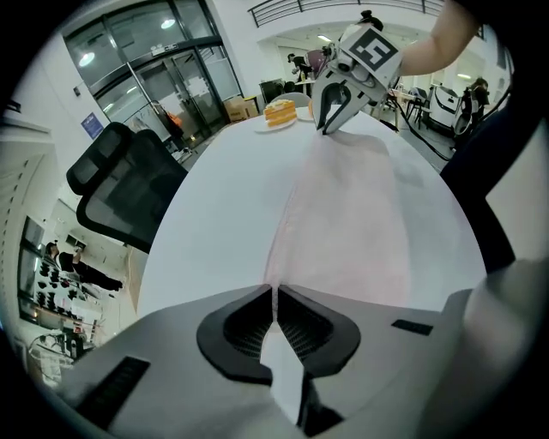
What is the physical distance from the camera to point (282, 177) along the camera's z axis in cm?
24.0

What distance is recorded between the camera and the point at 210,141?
2.785 meters

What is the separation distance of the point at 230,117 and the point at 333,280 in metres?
4.464

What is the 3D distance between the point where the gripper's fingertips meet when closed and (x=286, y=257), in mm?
44

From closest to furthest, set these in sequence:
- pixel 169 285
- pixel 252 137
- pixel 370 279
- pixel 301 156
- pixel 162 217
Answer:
pixel 370 279
pixel 169 285
pixel 301 156
pixel 252 137
pixel 162 217

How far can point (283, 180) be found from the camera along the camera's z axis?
0.770 ft

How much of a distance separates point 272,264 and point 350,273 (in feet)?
0.310

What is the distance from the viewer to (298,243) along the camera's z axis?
15.5cm

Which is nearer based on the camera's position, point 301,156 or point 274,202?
point 274,202

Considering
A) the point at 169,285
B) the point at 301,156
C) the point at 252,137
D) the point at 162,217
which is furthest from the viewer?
the point at 162,217

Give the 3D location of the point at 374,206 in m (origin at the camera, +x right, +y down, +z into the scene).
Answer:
(0.140, -0.019, 0.154)

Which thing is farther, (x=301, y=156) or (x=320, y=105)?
(x=301, y=156)

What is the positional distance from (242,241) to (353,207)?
0.543 ft

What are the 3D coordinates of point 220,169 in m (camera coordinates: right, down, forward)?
(-0.144, -0.136, 0.321)

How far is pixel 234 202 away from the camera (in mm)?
235

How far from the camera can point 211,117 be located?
2.824 m

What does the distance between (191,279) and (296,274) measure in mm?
162

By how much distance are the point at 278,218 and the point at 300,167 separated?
12.4cm

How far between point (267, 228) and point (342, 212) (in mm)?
107

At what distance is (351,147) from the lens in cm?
20.7

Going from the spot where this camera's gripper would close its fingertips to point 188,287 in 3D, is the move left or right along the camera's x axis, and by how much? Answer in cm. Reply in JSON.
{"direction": "left", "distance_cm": 14.3}

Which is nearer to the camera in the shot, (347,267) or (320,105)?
(347,267)

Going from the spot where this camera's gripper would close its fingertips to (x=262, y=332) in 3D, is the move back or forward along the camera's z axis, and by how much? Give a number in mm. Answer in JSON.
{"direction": "back", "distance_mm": 27}

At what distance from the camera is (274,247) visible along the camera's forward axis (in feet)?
0.552

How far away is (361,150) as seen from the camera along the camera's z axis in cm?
20.5

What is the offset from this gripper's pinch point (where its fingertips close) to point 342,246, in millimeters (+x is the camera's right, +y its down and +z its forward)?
(75, -21, 34)

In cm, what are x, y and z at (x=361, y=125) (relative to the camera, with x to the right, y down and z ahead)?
(27.8, -30.1, 31.1)
